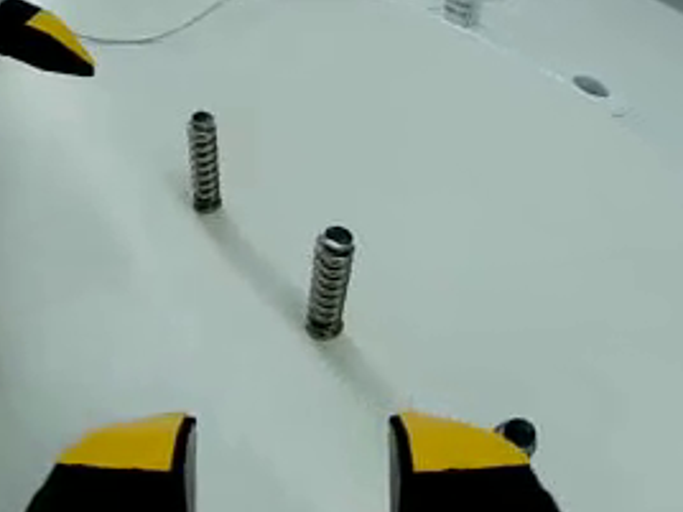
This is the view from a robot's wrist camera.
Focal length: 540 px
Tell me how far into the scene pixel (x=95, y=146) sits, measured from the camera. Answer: 32.7cm
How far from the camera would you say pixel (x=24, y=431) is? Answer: 18.7cm
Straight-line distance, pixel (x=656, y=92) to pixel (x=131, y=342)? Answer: 54.6cm
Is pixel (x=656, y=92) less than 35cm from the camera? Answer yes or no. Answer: no
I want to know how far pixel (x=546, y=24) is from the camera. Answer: 59.7cm
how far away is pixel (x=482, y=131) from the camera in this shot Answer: 38.6cm
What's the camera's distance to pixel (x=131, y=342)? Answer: 22.8cm
